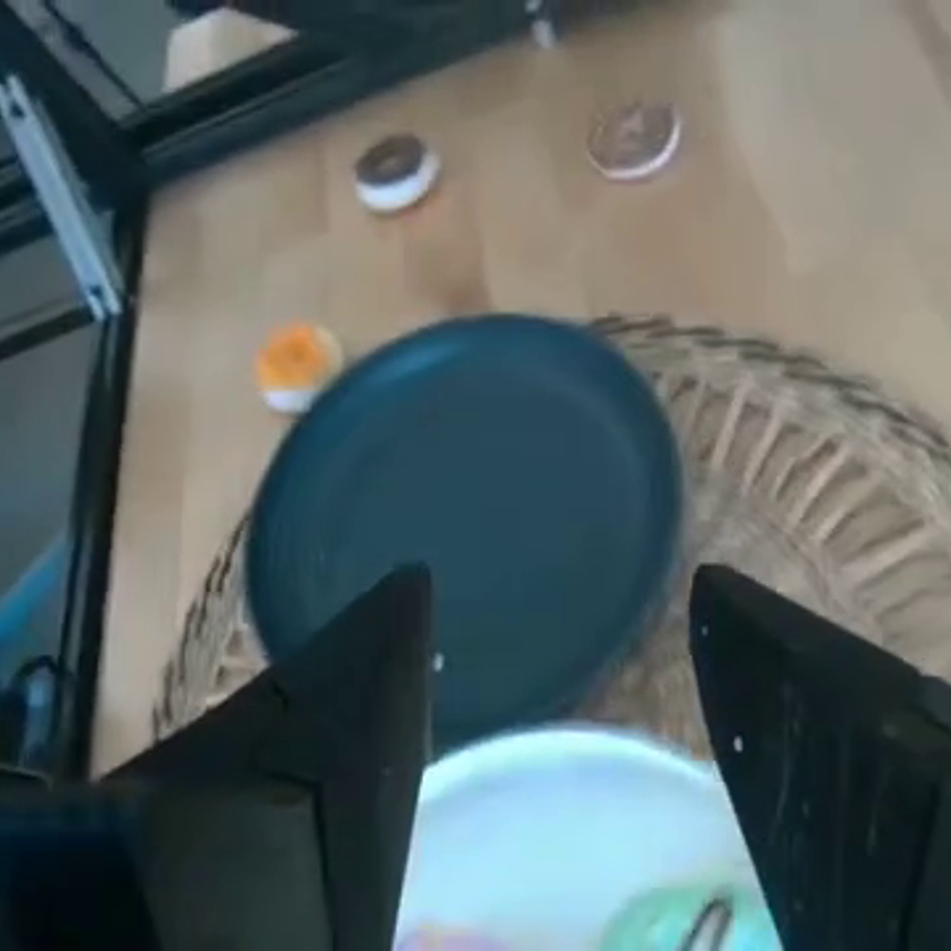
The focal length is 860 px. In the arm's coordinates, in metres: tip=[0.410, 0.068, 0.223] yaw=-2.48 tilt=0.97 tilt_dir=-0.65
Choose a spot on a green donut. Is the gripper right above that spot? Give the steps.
Green donut: at (696, 915)
Where the gripper would land: (749, 858)
Error right in the image ~ -0.014 m
Error up in the image ~ -0.020 m
Image right, in the arm's axes = (cos(yaw), sin(yaw)) = (cos(-2.48), sin(-2.48)) = (-0.789, -0.614)
Image up, in the arm's axes = (-sin(yaw), cos(yaw)) = (0.614, -0.789)
Move = error right * image right + error up * image up = -0.014 * (-0.789, -0.614) + (-0.020) * (0.614, -0.789) = (-0.001, 0.024) m
Goal = tip + move = (0.410, 0.068) + (-0.001, 0.024) = (0.409, 0.092) m
Distance to move = sqrt((-0.001)**2 + 0.024**2) = 0.024 m
Lined up (within 0.02 m)? 0.024 >= 0.02, so no
